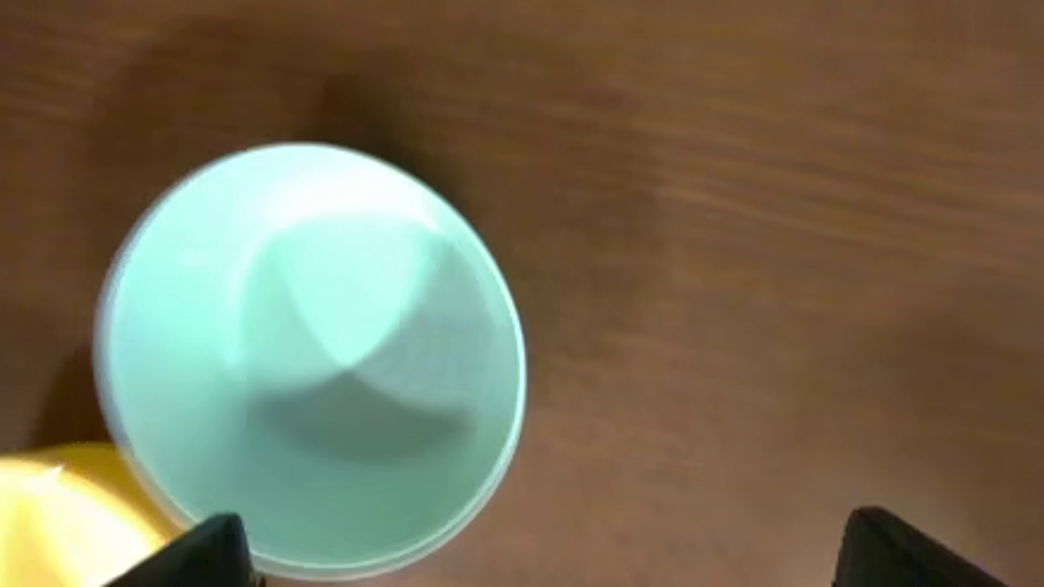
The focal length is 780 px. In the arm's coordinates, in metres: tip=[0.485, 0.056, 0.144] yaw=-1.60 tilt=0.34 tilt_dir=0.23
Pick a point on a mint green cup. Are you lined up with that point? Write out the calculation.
Mint green cup: pixel (310, 348)
Going straight down, the gripper lands at: (600, 322)
Error right in the picture ≈ -0.096 m
Error up in the picture ≈ -0.011 m
Picture right, in the arm's axes = (cos(yaw), sin(yaw)) = (cos(-1.60), sin(-1.60)) = (-0.029, -1.000)
Picture up, in the arm's axes = (-sin(yaw), cos(yaw)) = (1.000, -0.029)
Move = error right × picture right + error up × picture up = -0.096 × (-0.029, -1.000) + (-0.011) × (1.000, -0.029) = (-0.008, 0.096) m
Goal = tip + move = (0.485, 0.056) + (-0.008, 0.096) = (0.477, 0.152) m
Length of the move = √((-0.008)² + 0.096²) = 0.096 m
Lined up (within 0.02 m)? 0.096 ≥ 0.02, so no
